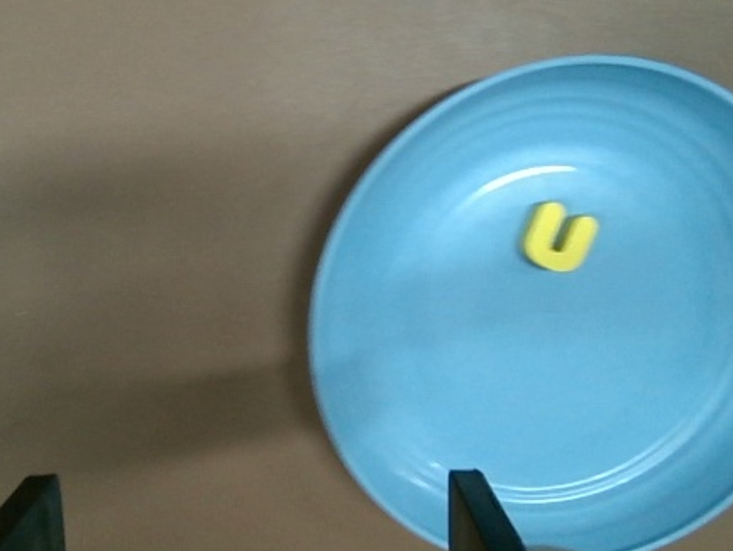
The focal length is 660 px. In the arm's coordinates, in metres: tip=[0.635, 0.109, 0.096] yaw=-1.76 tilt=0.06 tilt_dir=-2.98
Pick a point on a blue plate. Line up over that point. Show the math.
Blue plate: pixel (703, 392)
Spot straight below the gripper: (264, 348)
Offset right in the picture ≈ 0.178 m
Offset up in the picture ≈ -0.022 m
Picture right, in the arm's axes = (cos(yaw), sin(yaw)) = (cos(-1.76), sin(-1.76)) = (-0.188, -0.982)
Picture up, in the arm's axes = (-sin(yaw), cos(yaw)) = (0.982, -0.188)
Move = offset right × picture right + offset up × picture up = 0.178 × (-0.188, -0.982) + (-0.022) × (0.982, -0.188) = (-0.055, -0.171) m
Goal = tip + move = (0.635, 0.109) + (-0.055, -0.171) = (0.580, -0.062) m
Length of the move = √((-0.055)² + (-0.171)²) = 0.180 m
Lined up to begin with (within 0.02 m)? 0.180 ≥ 0.02, so no
